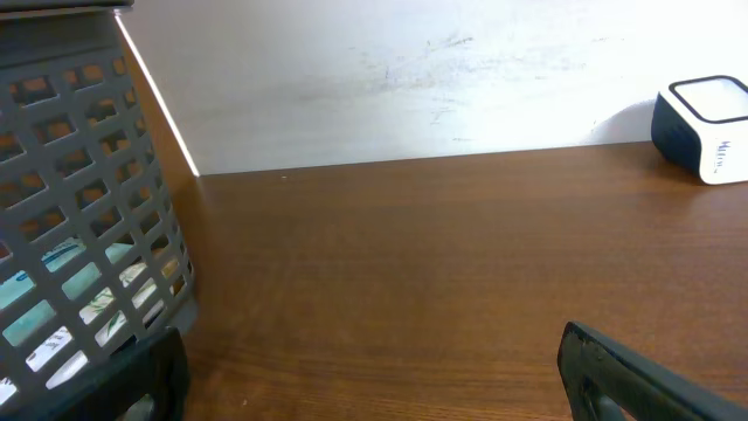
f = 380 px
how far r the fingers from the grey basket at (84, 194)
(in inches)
Around 10.3 inches.
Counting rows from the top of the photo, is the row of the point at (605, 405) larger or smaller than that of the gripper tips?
Larger.
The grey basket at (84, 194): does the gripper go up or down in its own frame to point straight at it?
Down.
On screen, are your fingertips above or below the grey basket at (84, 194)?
Below.
